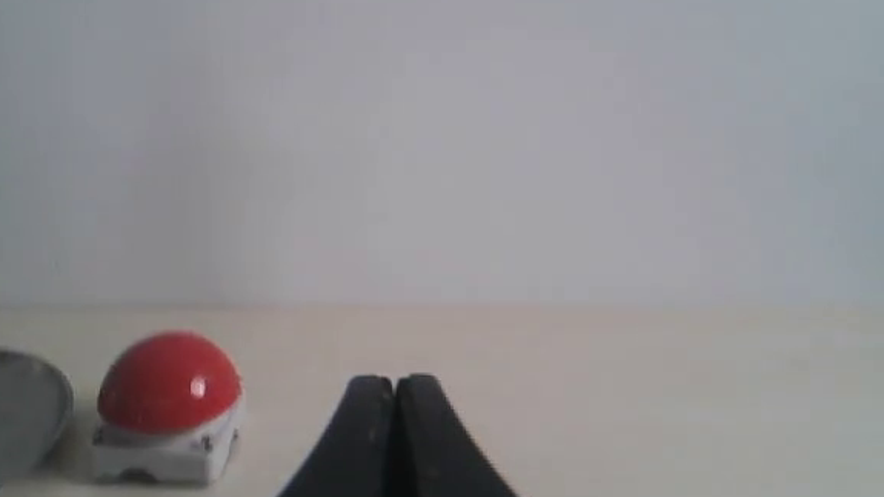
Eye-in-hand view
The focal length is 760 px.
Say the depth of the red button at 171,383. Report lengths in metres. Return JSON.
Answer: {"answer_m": 0.483}
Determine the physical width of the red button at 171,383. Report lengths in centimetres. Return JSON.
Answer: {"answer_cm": 8.6}
